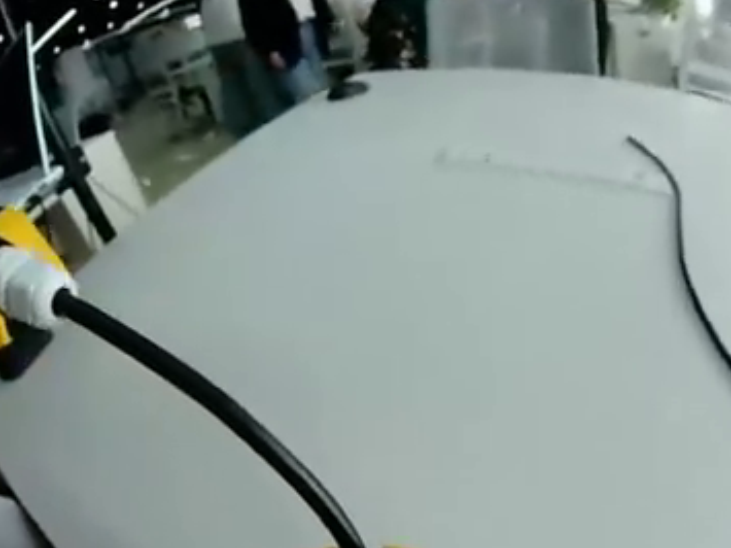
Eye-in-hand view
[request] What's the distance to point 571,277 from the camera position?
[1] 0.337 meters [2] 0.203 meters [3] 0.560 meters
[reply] [1]
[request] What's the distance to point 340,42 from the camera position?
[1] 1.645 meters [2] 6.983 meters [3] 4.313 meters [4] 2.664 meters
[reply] [4]
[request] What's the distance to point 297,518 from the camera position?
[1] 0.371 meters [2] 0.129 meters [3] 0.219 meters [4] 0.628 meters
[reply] [3]
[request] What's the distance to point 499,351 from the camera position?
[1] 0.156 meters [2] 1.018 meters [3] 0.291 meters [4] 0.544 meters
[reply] [3]
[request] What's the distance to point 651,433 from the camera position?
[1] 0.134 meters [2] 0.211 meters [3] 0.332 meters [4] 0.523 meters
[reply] [2]
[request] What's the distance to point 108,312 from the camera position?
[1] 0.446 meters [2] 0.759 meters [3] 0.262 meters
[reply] [1]
